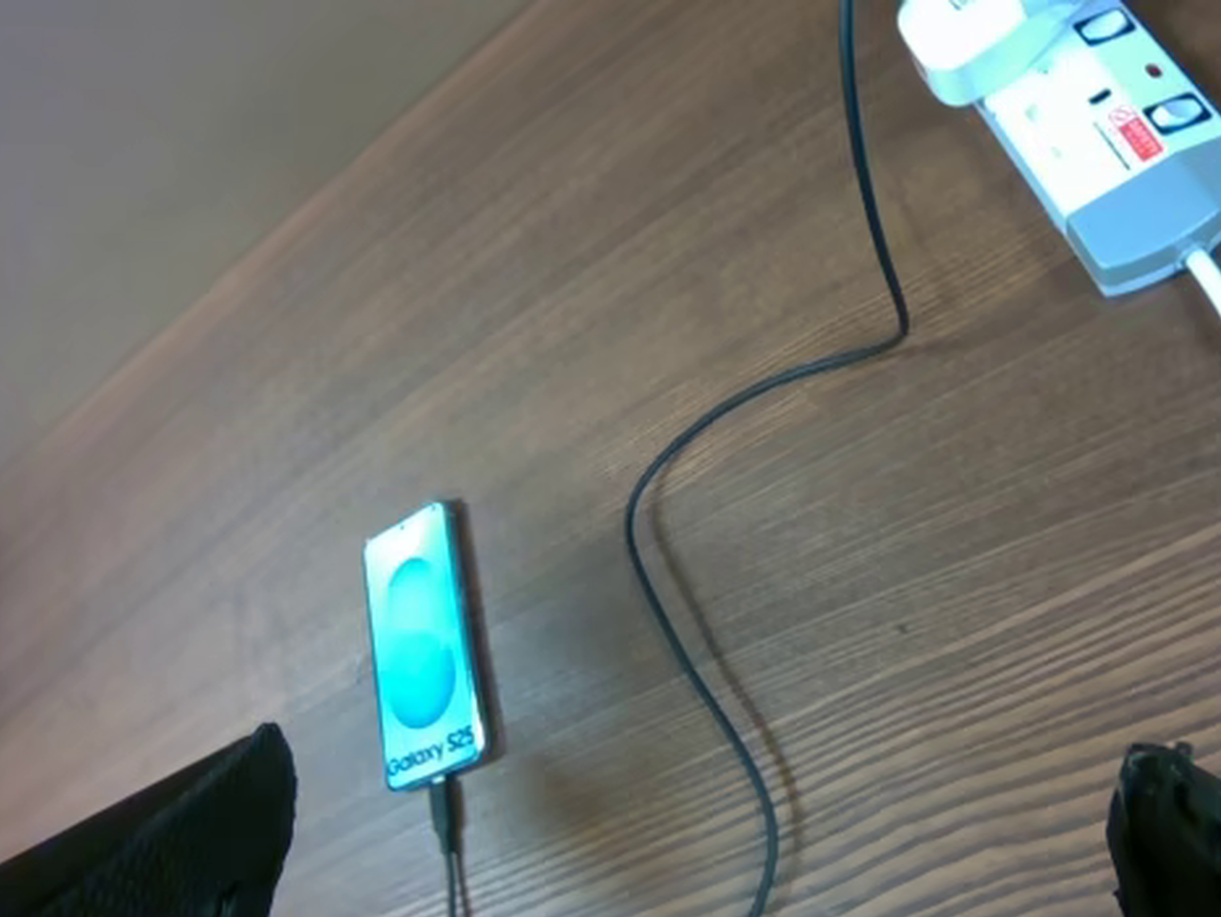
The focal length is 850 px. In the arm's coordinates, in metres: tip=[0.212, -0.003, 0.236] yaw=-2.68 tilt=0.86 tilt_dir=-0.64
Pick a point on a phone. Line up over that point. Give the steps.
Phone: pixel (412, 554)
Where the gripper would land: (1029, 759)
Gap right in the picture ≈ -0.317 m
Gap up in the picture ≈ 0.106 m
Picture right, in the arm's axes = (cos(yaw), sin(yaw)) = (cos(-2.68), sin(-2.68)) = (-0.895, -0.445)
Picture up, in the arm's axes = (-sin(yaw), cos(yaw)) = (0.445, -0.895)
Move = gap right × picture right + gap up × picture up = -0.317 × (-0.895, -0.445) + 0.106 × (0.445, -0.895) = (0.331, 0.046) m
Goal = tip + move = (0.212, -0.003) + (0.331, 0.046) = (0.543, 0.043) m
Length of the move = √(0.331² + 0.046²) = 0.334 m
Already lined up (within 0.02 m)? 0.334 ≥ 0.02, so no
